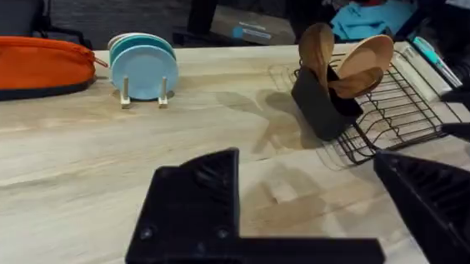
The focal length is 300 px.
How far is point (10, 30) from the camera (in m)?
1.108
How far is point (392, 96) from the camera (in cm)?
84.6
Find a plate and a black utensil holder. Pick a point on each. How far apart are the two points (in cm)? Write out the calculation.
Plate: at (145, 63), depth ≈ 52.4 cm
Black utensil holder: at (330, 113), depth ≈ 57.2 cm
Offset in the image plane ≈ 34.4 cm
Depth offset = 57.2 − 52.4 = 4.8 cm
Straight-line distance = √(offset in the image plane² + depth offset²) = √(34.4² + 4.8²) = 34.7 cm
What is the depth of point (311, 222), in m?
0.545
